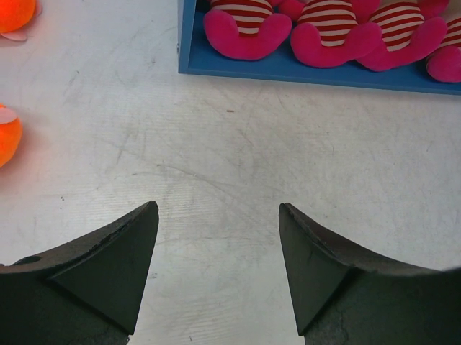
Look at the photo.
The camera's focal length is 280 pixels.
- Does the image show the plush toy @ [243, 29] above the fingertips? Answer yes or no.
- yes
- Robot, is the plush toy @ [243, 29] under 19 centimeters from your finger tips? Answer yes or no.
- no
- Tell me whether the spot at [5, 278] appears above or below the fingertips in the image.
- below
